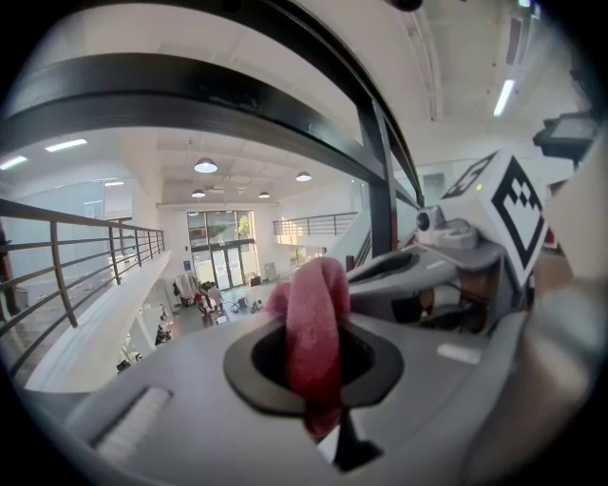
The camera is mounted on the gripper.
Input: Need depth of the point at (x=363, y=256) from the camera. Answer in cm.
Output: 334 cm.
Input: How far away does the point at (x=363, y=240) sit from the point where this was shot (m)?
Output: 3.50 m.
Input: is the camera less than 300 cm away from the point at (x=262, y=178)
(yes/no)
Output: No.
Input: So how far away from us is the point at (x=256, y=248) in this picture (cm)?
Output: 752 cm.
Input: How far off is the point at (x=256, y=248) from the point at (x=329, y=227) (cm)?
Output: 420 cm.
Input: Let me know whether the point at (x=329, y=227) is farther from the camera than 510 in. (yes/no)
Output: No.
